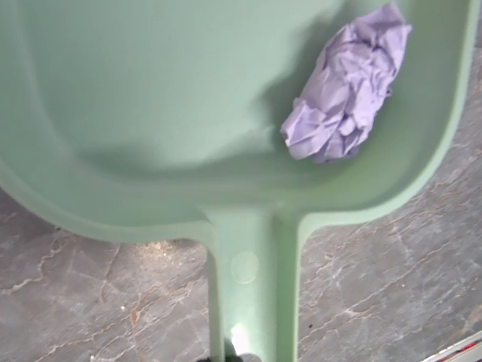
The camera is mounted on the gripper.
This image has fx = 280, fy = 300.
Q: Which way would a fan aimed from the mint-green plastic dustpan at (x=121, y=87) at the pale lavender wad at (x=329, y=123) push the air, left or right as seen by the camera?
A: right
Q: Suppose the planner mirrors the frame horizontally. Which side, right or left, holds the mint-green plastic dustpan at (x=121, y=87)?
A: right
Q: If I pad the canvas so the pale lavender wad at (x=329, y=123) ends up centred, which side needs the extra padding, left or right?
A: right
